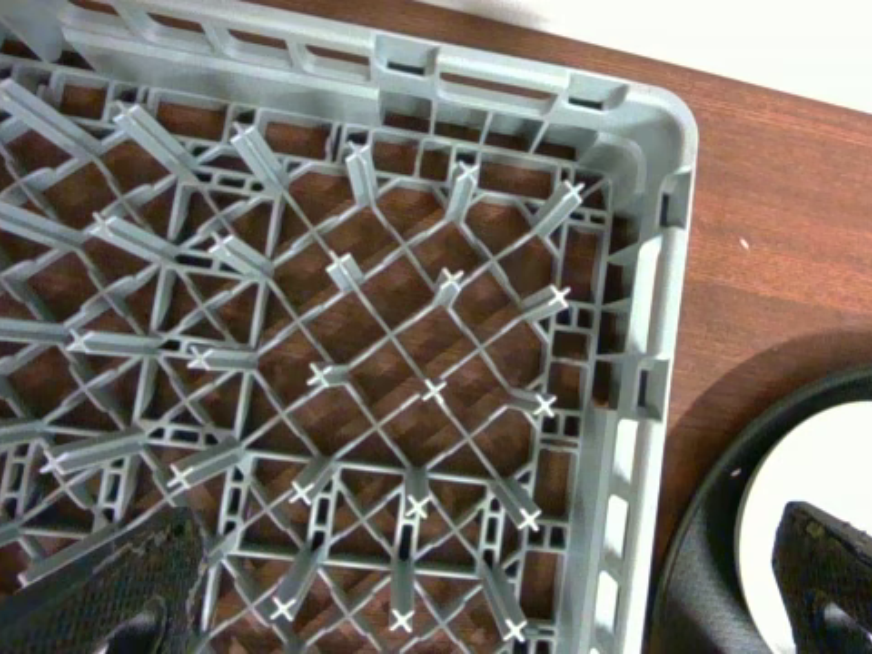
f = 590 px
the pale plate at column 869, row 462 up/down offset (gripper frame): 182 millimeters down.
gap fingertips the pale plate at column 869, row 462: 395 millimeters.
